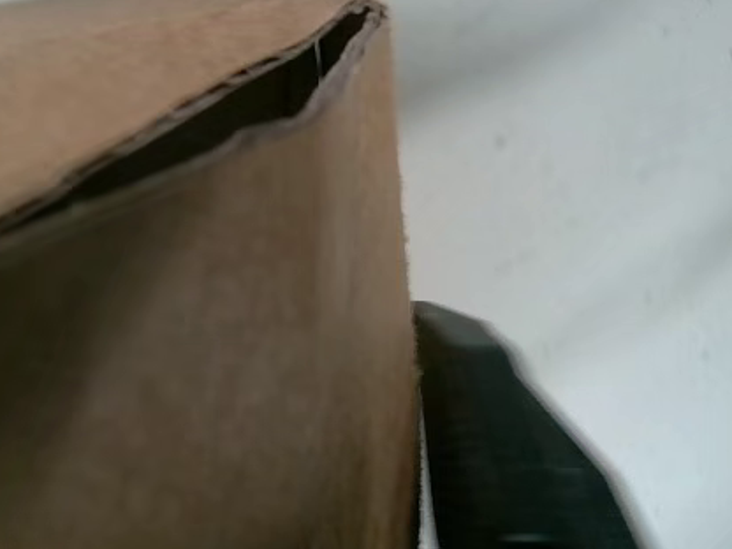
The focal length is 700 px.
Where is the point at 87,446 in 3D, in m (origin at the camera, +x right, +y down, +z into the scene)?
(-0.023, 0.014, 0.055)

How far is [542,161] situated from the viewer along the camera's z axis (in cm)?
15.5

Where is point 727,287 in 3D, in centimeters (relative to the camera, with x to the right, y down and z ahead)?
(8.3, 0.3, 16.8)

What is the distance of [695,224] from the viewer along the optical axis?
0.165 m

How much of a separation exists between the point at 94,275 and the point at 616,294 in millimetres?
130

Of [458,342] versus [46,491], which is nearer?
[46,491]

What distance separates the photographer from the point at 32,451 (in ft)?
0.174

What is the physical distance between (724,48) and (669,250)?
0.152 feet

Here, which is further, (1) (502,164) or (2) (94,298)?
(1) (502,164)

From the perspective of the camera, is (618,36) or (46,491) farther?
(618,36)

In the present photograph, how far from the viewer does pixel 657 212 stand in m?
0.162

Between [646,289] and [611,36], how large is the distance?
5.7cm

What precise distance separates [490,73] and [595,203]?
1.48 inches

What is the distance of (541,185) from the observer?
156 mm

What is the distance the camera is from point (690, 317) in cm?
16.7

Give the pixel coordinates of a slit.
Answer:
[247,106]

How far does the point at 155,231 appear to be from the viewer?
0.208ft

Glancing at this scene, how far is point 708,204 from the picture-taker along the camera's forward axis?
16.5 cm
